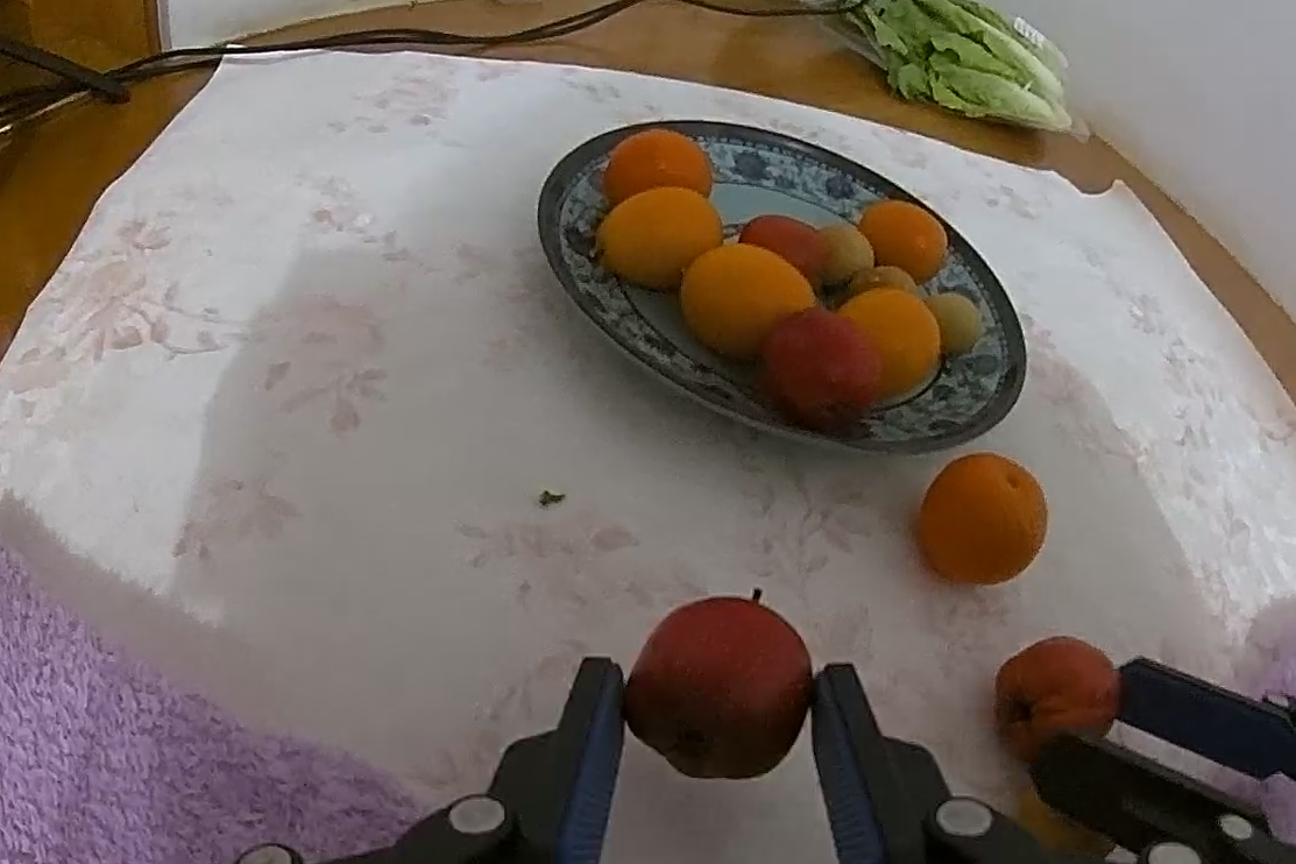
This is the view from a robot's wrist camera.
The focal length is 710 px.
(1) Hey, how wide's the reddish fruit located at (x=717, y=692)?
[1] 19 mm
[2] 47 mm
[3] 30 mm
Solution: 3
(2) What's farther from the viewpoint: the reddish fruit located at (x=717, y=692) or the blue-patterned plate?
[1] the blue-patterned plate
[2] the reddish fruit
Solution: 1
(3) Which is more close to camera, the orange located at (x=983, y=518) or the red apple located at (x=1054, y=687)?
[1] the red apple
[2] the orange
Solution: 1
